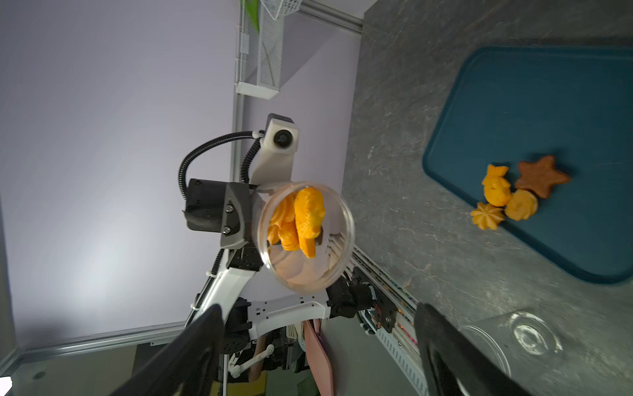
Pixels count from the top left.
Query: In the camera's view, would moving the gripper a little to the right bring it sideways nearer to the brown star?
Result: yes
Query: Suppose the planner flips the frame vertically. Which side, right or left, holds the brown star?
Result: right
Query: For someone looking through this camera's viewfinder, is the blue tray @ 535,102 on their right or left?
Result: right
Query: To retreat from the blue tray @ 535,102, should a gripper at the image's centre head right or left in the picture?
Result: left
